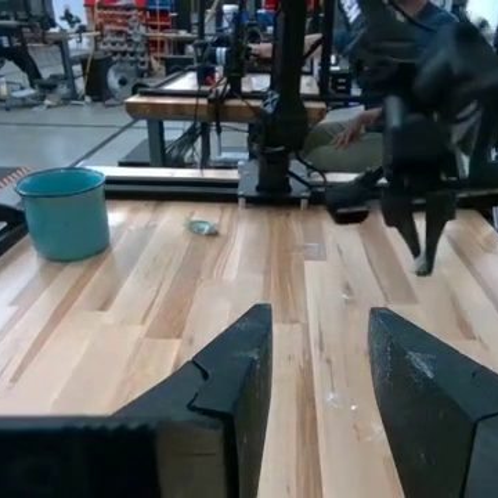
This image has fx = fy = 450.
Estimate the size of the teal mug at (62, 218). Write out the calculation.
Actual span: about 13.2 cm
Endpoints: (58, 168), (67, 261)
Span in pixels = sqrt((67 - 58)^2 + (261 - 168)^2) = 93 px
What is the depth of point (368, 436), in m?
0.359
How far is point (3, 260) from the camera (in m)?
0.588
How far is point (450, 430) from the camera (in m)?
0.066
